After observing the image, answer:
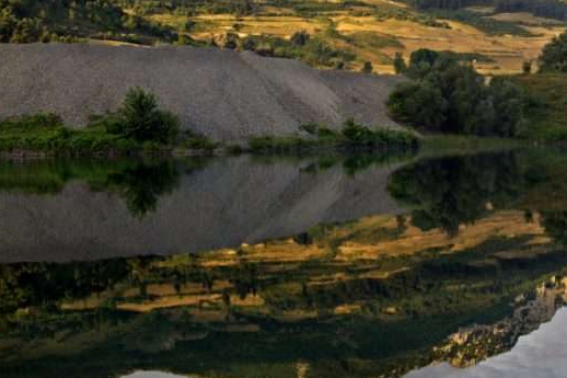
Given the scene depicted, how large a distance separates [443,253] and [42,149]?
5968 centimetres

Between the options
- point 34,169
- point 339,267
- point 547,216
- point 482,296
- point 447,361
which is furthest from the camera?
point 34,169

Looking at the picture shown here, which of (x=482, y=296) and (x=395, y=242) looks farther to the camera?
(x=395, y=242)

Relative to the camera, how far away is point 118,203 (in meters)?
34.1

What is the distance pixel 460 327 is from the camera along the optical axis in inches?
543

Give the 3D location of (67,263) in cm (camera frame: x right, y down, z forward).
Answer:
(-518, 178, 2084)

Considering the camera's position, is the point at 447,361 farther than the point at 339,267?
No

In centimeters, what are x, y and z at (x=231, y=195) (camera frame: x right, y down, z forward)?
(-230, 29, 3774)

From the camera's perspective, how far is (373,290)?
16.8 metres

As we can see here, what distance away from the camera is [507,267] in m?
18.8

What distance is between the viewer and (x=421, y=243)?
2311cm

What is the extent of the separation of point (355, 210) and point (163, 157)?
147 feet

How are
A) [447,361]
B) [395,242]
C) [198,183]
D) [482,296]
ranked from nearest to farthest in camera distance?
[447,361]
[482,296]
[395,242]
[198,183]

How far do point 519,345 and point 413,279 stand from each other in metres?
5.44

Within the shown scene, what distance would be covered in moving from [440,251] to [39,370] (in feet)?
40.4

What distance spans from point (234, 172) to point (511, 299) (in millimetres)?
38506

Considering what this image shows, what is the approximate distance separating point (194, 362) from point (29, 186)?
33.0m

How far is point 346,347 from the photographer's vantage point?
12.6 m

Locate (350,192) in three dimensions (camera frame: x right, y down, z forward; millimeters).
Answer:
(3225, 163, 39508)

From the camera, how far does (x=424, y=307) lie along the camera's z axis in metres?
15.2

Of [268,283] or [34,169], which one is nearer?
[268,283]

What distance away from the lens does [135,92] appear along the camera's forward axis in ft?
257

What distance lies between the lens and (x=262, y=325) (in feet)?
46.3
